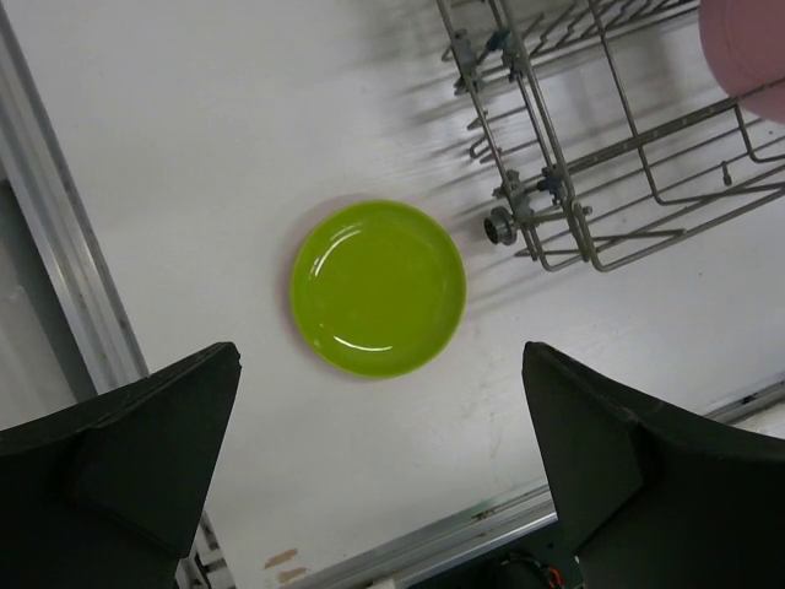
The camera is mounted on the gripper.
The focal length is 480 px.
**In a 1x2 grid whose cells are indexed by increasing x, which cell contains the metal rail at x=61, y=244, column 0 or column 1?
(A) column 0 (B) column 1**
(A) column 0

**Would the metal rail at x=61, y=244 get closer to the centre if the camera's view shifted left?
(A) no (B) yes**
(B) yes

